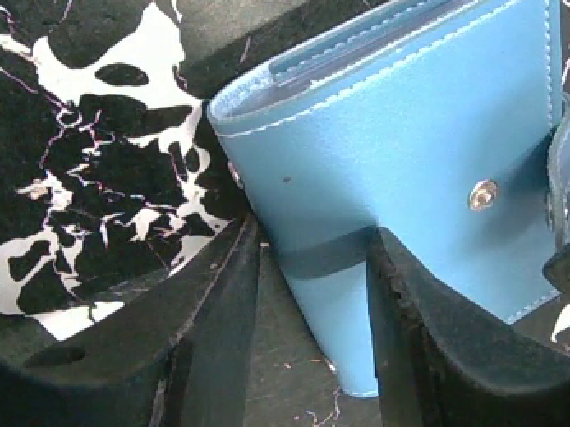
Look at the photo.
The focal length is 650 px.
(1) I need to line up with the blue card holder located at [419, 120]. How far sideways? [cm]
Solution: The lateral shift required before the jaws line up with the blue card holder located at [419, 120] is 2.3 centimeters to the right.
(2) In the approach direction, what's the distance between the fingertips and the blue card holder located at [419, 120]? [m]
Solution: The fingertips would draw even with the blue card holder located at [419, 120] after a forward move of 0.011 meters.
